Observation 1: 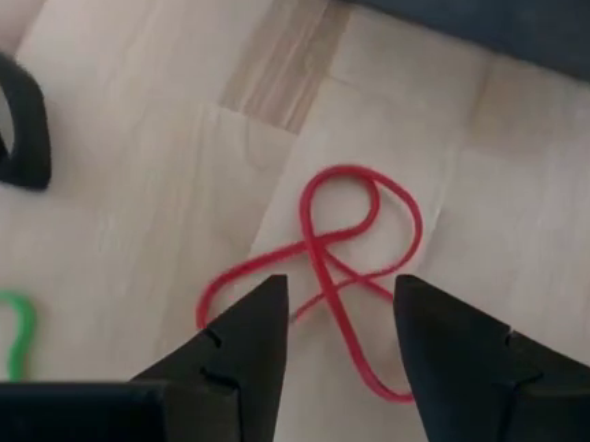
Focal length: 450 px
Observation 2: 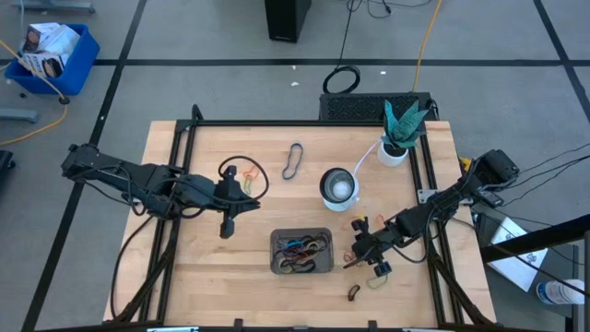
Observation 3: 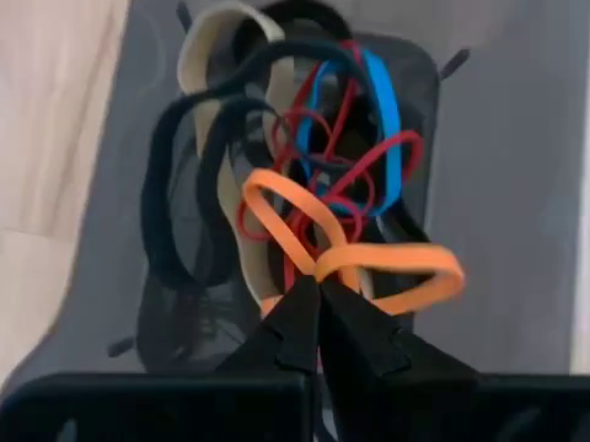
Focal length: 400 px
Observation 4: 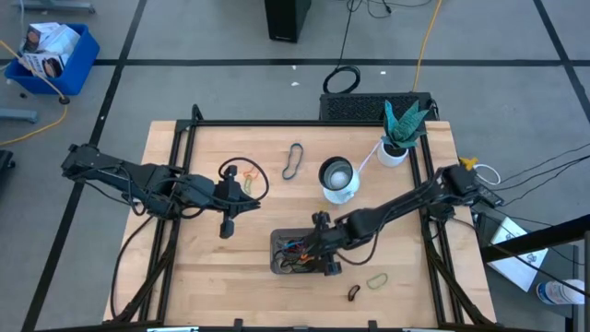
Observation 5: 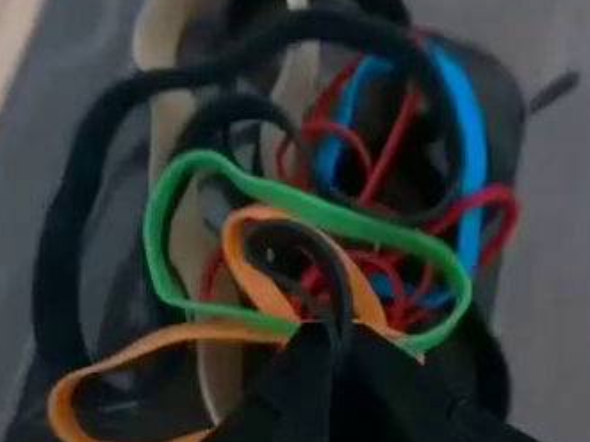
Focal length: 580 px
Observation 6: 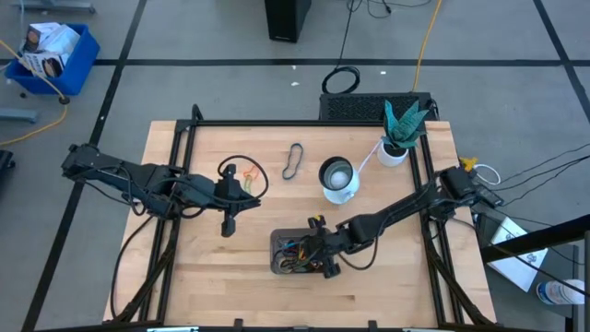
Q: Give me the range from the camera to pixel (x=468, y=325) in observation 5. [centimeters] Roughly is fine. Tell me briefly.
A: 14 centimetres from the camera.
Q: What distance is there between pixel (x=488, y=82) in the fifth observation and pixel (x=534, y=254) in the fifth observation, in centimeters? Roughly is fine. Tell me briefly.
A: Somewhere around 6 centimetres.
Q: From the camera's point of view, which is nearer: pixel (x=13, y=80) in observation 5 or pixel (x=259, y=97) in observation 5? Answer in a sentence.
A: I'd say pixel (x=259, y=97) in observation 5.
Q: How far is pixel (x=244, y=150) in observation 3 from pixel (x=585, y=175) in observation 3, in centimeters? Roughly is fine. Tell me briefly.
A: 16 centimetres
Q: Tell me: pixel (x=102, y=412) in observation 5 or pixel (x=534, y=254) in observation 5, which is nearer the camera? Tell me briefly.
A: Looks like pixel (x=102, y=412) in observation 5.
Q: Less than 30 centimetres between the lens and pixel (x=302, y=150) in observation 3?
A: yes
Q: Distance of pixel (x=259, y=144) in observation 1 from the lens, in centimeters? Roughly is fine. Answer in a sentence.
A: Pixel (x=259, y=144) in observation 1 sits about 13 centimetres away.
